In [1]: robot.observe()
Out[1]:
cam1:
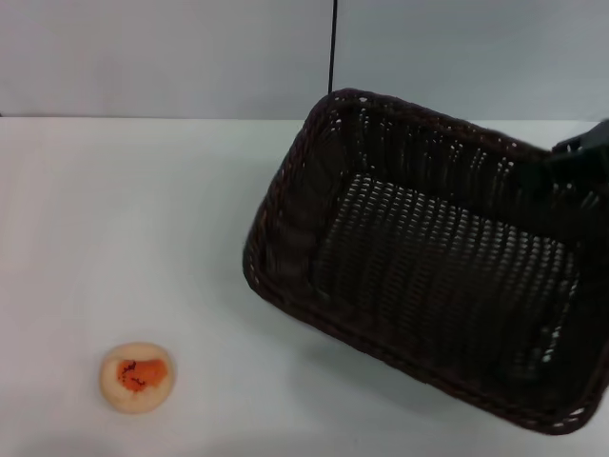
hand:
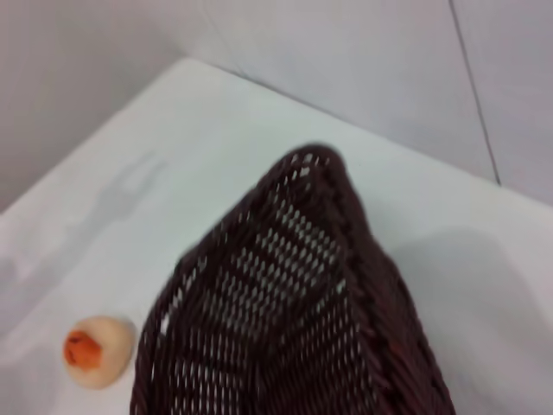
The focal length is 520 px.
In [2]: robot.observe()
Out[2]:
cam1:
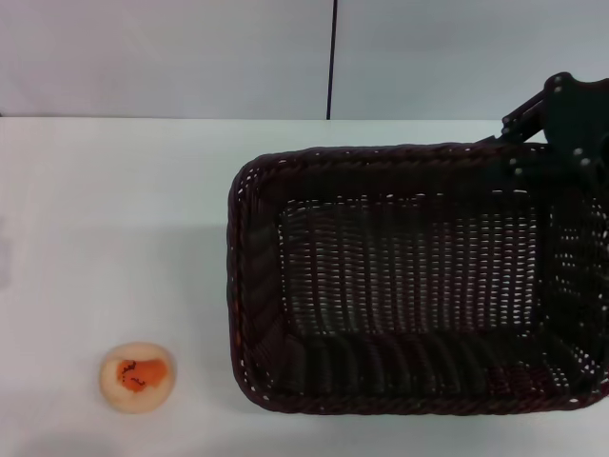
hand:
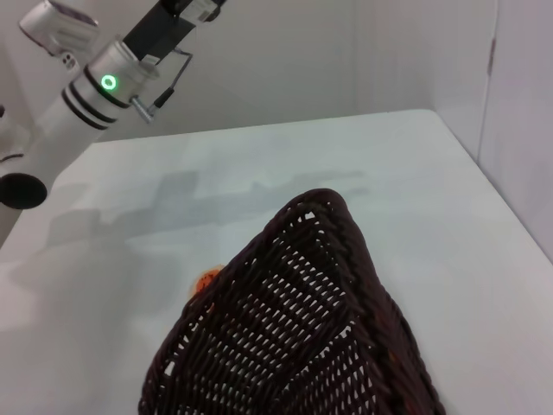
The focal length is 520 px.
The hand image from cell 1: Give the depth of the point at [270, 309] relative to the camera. 16 inches
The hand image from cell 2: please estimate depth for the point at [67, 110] 20 inches
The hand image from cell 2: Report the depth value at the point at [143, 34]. 20 inches
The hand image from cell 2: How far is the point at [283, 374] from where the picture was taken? 16 inches
